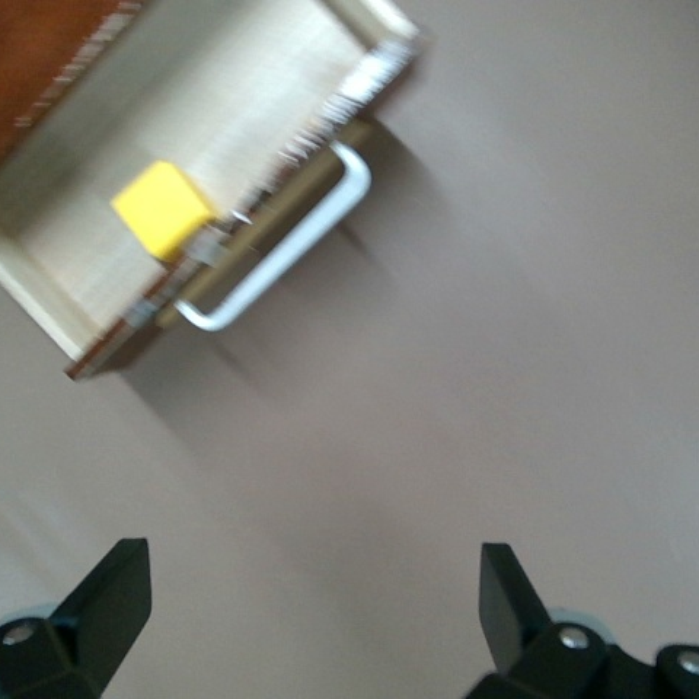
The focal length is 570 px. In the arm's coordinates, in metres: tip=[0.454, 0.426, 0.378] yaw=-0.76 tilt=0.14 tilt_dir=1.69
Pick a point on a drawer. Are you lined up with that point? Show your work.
Drawer: pixel (223, 131)
Where the gripper would land: (387, 403)
Error right in the image: about -0.115 m
Error up in the image: about 0.221 m
Image right, in the arm's axes = (cos(yaw), sin(yaw)) = (cos(-0.76), sin(-0.76)) = (0.725, -0.689)
Image up, in the arm's axes = (-sin(yaw), cos(yaw)) = (0.689, 0.725)
Move = error right * image right + error up * image up = -0.115 * (0.725, -0.689) + 0.221 * (0.689, 0.725) = (0.069, 0.239) m
Goal = tip + move = (0.454, 0.426) + (0.069, 0.239) = (0.523, 0.665) m
Length of the move = sqrt(0.069^2 + 0.239^2) = 0.249 m
Lined up (within 0.02 m)? 0.249 >= 0.02, so no
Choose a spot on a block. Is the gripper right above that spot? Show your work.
Block: pixel (162, 210)
Where the gripper would land: (387, 403)
Error right in the image: about -0.145 m
Error up in the image: about 0.154 m
Image right, in the arm's axes = (cos(yaw), sin(yaw)) = (cos(-0.76), sin(-0.76)) = (0.725, -0.689)
Image up, in the arm's axes = (-sin(yaw), cos(yaw)) = (0.689, 0.725)
Move = error right * image right + error up * image up = -0.145 * (0.725, -0.689) + 0.154 * (0.689, 0.725) = (0.001, 0.212) m
Goal = tip + move = (0.454, 0.426) + (0.001, 0.212) = (0.455, 0.638) m
Length of the move = sqrt(0.001^2 + 0.212^2) = 0.212 m
Lined up (within 0.02 m)? 0.212 >= 0.02, so no
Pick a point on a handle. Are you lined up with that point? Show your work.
Handle: pixel (281, 262)
Where the gripper would land: (387, 403)
Error right in the image: about -0.064 m
Error up in the image: about 0.117 m
Image right, in the arm's axes = (cos(yaw), sin(yaw)) = (cos(-0.76), sin(-0.76)) = (0.725, -0.689)
Image up, in the arm's axes = (-sin(yaw), cos(yaw)) = (0.689, 0.725)
Move = error right * image right + error up * image up = -0.064 * (0.725, -0.689) + 0.117 * (0.689, 0.725) = (0.034, 0.129) m
Goal = tip + move = (0.454, 0.426) + (0.034, 0.129) = (0.488, 0.555) m
Length of the move = sqrt(0.034^2 + 0.129^2) = 0.133 m
Lined up (within 0.02 m)? 0.133 >= 0.02, so no
